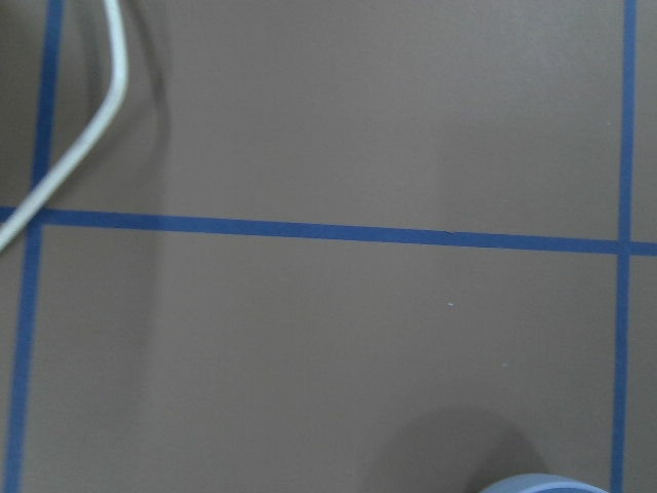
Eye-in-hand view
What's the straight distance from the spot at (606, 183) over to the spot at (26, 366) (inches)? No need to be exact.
16 in
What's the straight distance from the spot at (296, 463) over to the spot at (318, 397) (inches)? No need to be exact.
2 in
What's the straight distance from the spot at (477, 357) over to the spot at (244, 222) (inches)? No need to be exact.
7 in
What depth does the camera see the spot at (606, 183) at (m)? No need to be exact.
0.35 m
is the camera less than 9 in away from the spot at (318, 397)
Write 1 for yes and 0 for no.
0
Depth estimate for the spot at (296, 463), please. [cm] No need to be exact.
31 cm
